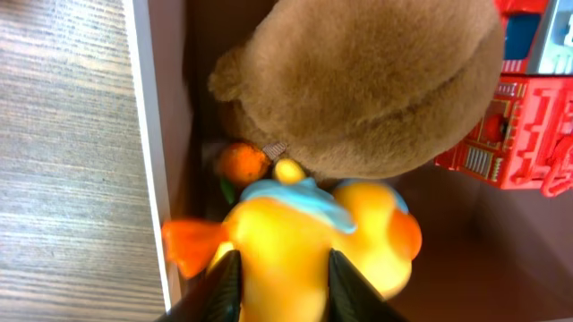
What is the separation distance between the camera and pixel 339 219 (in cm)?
10.6

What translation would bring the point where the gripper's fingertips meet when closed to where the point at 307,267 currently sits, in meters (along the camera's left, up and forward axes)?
(-0.007, 0.002, -0.008)

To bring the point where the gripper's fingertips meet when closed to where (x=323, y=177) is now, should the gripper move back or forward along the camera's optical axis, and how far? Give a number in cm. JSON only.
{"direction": "forward", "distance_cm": 3.3}

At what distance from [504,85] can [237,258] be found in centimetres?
12.5

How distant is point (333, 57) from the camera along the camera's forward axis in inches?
3.90

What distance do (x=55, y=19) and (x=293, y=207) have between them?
151mm

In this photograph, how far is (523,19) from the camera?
0.112 meters

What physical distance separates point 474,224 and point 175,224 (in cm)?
20.8

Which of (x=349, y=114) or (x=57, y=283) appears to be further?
(x=57, y=283)

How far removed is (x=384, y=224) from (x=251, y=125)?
0.229 feet

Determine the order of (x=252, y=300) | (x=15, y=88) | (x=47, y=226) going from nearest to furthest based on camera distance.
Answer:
(x=252, y=300) → (x=15, y=88) → (x=47, y=226)

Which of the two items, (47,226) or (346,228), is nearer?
(346,228)

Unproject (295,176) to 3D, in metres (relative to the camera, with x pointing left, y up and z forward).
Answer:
(-0.004, -0.006, 0.124)

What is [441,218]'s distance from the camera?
8.25 inches

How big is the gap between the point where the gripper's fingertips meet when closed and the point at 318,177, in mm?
44

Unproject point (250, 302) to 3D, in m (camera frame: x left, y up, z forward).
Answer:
(0.011, -0.041, 0.085)

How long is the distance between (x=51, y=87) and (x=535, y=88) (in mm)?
224

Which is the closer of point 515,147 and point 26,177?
point 515,147

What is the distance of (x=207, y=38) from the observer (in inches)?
6.02

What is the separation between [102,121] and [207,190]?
0.227ft

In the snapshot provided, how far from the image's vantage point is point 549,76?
0.113 m

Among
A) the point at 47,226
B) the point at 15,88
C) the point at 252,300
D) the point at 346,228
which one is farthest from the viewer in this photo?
the point at 47,226

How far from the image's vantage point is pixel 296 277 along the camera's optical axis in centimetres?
8.5

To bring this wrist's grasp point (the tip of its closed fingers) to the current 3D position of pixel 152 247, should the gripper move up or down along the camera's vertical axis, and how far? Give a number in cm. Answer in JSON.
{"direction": "down", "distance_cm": 2.1}

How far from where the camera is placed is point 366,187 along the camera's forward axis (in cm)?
13.1

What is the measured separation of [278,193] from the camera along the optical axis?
107mm

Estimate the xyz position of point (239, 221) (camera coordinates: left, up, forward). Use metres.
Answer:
(0.015, -0.019, 0.094)
